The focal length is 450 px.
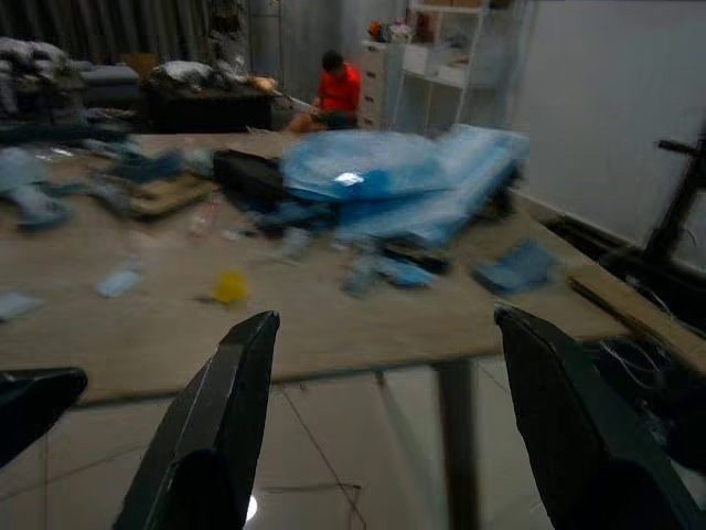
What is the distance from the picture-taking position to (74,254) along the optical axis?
0.423 m

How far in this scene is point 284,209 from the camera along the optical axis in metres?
0.455

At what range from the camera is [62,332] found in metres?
0.327

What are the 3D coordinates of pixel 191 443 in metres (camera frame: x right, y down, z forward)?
(-0.024, 0.027, 0.068)

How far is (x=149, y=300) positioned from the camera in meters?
0.364

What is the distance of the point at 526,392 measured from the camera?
0.303 feet

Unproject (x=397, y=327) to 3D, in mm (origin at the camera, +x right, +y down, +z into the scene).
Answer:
(35, 51, 343)

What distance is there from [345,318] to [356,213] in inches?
5.51

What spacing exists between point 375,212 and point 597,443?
1.296ft

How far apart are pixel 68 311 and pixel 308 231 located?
0.714 ft

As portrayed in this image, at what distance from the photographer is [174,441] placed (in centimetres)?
6.8

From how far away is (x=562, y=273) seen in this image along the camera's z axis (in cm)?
41.6

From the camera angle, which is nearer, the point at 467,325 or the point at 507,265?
the point at 467,325

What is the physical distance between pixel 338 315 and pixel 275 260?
4.08 inches

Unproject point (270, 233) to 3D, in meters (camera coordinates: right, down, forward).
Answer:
(-0.084, -0.028, 0.468)

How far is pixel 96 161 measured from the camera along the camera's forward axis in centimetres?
65.3

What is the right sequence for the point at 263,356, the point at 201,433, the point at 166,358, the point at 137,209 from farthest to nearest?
the point at 137,209
the point at 166,358
the point at 263,356
the point at 201,433

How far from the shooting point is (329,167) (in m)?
0.490

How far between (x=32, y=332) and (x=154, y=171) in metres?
0.279

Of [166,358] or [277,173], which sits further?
[277,173]

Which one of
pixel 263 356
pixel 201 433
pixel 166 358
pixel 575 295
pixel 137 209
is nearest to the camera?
pixel 201 433
